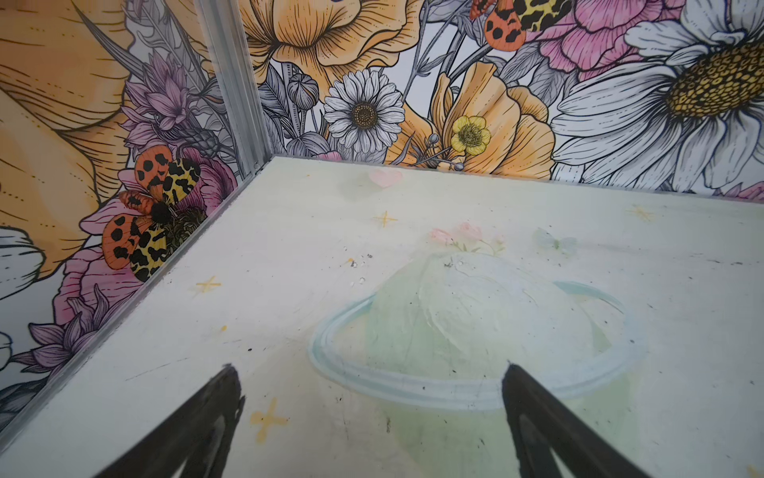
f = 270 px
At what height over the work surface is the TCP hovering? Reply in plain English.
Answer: The drop is 104 mm.
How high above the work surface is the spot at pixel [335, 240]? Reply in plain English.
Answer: Its height is 0 mm.
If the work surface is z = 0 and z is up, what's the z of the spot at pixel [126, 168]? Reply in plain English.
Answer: It's 68 mm up.
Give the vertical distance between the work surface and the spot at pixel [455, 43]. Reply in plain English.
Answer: It's 154 mm up.
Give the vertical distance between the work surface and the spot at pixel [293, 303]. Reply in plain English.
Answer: It's 0 mm up.
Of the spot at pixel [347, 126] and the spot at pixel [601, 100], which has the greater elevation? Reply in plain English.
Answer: The spot at pixel [601, 100] is higher.
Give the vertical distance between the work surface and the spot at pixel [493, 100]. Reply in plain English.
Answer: Its height is 92 mm.
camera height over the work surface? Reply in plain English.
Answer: The camera is at 204 mm.
